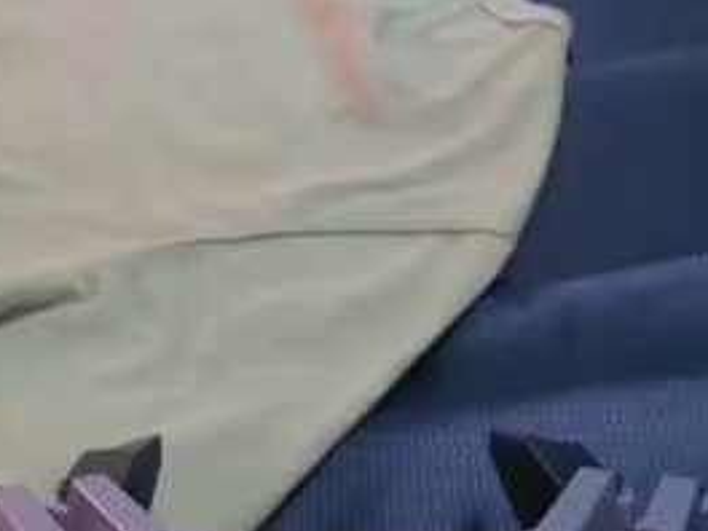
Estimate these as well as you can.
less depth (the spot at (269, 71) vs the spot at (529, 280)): the spot at (529, 280)
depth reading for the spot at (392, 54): 16 in
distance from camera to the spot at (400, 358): 11 in
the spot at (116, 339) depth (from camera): 12 in
